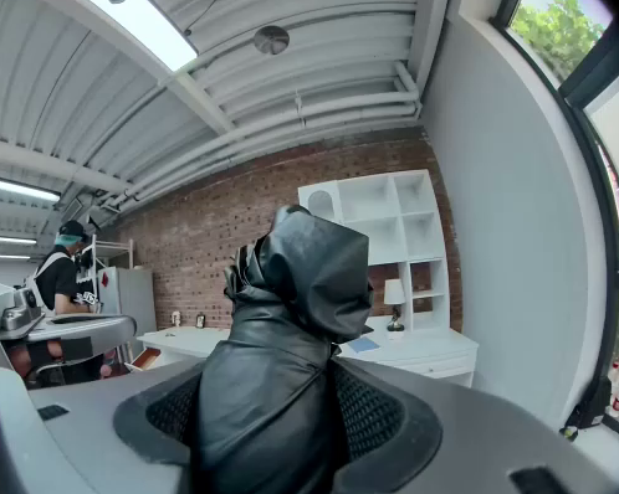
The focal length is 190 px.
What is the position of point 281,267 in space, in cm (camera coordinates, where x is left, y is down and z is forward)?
(1.5, 1.1, 10.2)

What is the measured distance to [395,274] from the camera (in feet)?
5.127

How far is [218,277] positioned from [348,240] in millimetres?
2001

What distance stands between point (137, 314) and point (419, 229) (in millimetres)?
3105

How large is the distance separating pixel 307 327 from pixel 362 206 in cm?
162.9

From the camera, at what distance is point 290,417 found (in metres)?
0.068

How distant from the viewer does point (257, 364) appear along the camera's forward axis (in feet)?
0.263

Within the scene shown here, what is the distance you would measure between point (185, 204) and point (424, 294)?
8.579 ft

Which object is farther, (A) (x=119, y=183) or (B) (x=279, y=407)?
(A) (x=119, y=183)

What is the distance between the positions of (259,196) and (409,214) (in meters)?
1.358

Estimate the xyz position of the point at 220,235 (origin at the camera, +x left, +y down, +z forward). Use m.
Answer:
(0.944, -0.143, 1.873)

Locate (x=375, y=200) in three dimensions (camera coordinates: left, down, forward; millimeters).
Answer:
(-570, -399, 1602)

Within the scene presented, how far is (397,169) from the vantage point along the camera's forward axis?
166.9 cm

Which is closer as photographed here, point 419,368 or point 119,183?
point 419,368

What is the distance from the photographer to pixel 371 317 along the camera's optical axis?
152.1 centimetres

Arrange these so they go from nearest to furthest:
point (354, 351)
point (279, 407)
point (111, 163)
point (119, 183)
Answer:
1. point (279, 407)
2. point (354, 351)
3. point (111, 163)
4. point (119, 183)

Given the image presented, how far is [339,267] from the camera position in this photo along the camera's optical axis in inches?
4.15

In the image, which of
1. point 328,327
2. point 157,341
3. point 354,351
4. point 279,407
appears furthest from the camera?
point 157,341

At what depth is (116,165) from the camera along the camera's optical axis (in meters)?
1.638

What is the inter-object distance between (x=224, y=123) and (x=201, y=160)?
1.474 feet

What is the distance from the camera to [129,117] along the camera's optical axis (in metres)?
1.168

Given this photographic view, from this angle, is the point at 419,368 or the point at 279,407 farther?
the point at 419,368

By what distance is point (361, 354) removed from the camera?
0.965 meters
